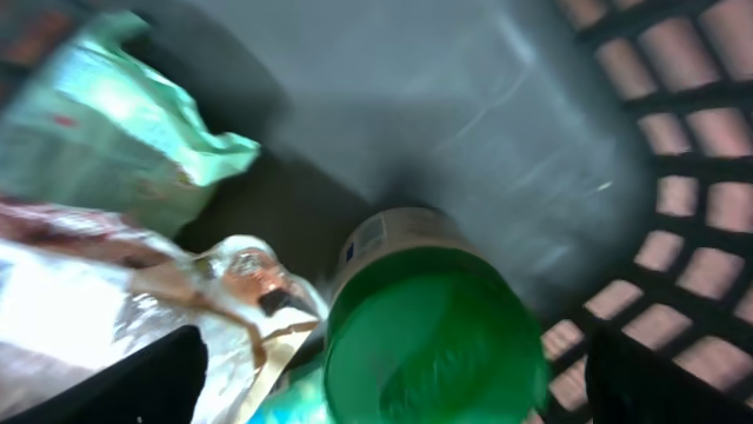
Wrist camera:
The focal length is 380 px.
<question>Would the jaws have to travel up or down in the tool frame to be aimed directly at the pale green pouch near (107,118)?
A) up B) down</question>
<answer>A</answer>
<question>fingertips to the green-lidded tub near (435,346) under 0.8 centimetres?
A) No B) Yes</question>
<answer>A</answer>
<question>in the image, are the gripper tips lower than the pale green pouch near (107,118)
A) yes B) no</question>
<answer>A</answer>
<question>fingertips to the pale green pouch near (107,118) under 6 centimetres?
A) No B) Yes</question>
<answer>A</answer>
